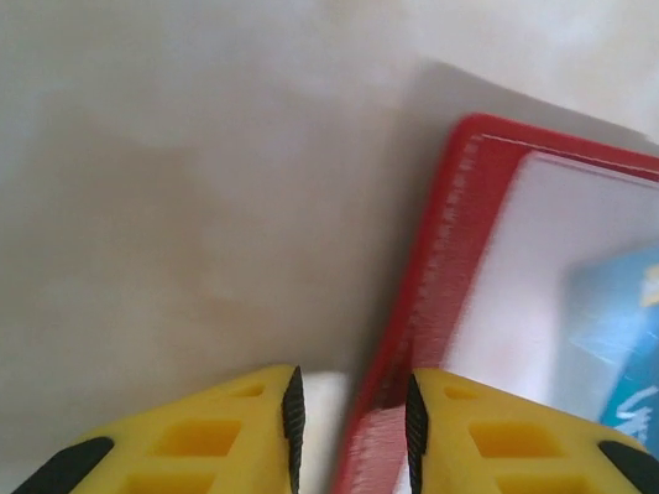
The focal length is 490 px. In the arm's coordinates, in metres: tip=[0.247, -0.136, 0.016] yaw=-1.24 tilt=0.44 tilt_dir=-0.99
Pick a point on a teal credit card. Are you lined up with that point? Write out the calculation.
Teal credit card: at (644, 307)
Spot straight below the gripper: (345, 373)
Error right in the image: about 0.081 m
Error up in the image: about -0.001 m
Image right, in the arm's axes = (cos(yaw), sin(yaw)) = (cos(-1.24), sin(-1.24)) = (0.325, -0.946)
Image up, in the arm's axes = (-sin(yaw), cos(yaw)) = (0.946, 0.325)
Move = error right * image right + error up * image up = 0.081 * (0.325, -0.946) + (-0.001) * (0.946, 0.325) = (0.025, -0.077) m
New position = tip + move = (0.247, -0.136) + (0.025, -0.077) = (0.272, -0.213) m
Distance to move = sqrt(0.025^2 + (-0.077)^2) = 0.081 m
Lined up (within 0.02 m)? 0.081 >= 0.02, so no
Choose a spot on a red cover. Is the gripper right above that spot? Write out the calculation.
Red cover: at (487, 149)
Spot straight below the gripper: (345, 373)
Error right in the image: about 0.026 m
Error up in the image: about 0.044 m
Image right, in the arm's axes = (cos(yaw), sin(yaw)) = (cos(-1.24), sin(-1.24)) = (0.325, -0.946)
Image up, in the arm's axes = (-sin(yaw), cos(yaw)) = (0.946, 0.325)
Move = error right * image right + error up * image up = 0.026 * (0.325, -0.946) + 0.044 * (0.946, 0.325) = (0.050, -0.010) m
New position = tip + move = (0.247, -0.136) + (0.050, -0.010) = (0.297, -0.146) m
Distance to move = sqrt(0.050^2 + (-0.010)^2) = 0.051 m
Lined up (within 0.02 m)? 0.051 >= 0.02, so no
